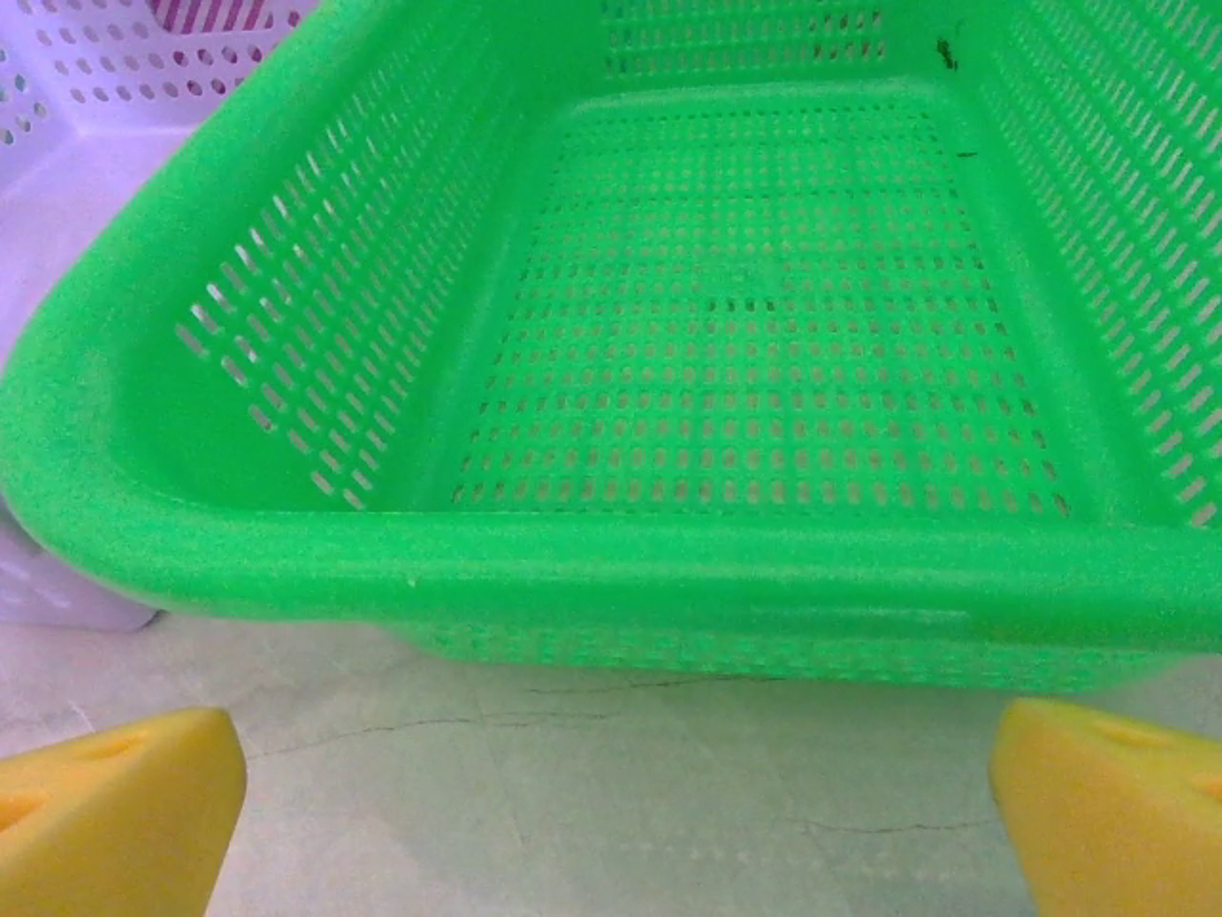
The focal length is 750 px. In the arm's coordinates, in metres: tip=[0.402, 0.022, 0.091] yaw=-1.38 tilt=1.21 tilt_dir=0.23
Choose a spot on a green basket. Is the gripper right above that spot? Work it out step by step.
Green basket: pixel (718, 335)
Going straight down, the gripper lands at: (651, 902)
Offset right in the image ≈ 0.030 m
Offset up in the image ≈ 0.168 m
Image right, in the arm's axes = (cos(yaw), sin(yaw)) = (cos(-1.38), sin(-1.38)) = (0.190, -0.982)
Image up, in the arm's axes = (-sin(yaw), cos(yaw)) = (0.982, 0.190)
Move = offset right × image right + offset up × image up = 0.030 × (0.190, -0.982) + 0.168 × (0.982, 0.190) = (0.171, 0.002) m
Goal = tip + move = (0.402, 0.022) + (0.171, 0.002) = (0.573, 0.024) m
Length of the move = √(0.171² + 0.002²) = 0.171 m
Lined up (within 0.02 m)? 0.171 ≥ 0.02, so no
